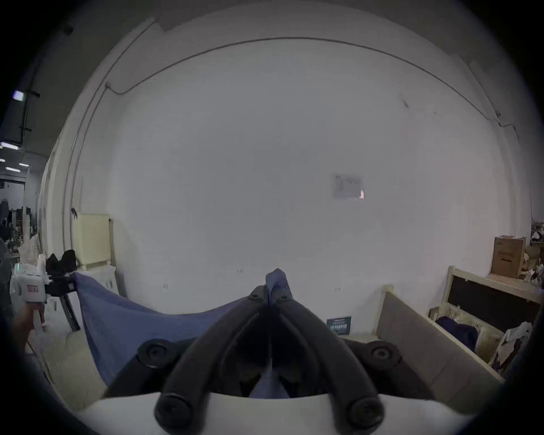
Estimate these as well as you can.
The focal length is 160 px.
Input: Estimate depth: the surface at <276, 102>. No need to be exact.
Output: Approximately 95 centimeters.
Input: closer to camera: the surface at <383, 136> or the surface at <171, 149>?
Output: It's the surface at <383, 136>.
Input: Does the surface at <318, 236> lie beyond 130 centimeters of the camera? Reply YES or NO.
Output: NO
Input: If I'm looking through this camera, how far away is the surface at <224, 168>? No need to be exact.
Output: 98 centimeters, roughly.
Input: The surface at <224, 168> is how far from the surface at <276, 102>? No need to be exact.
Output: Roughly 60 centimeters in a straight line.
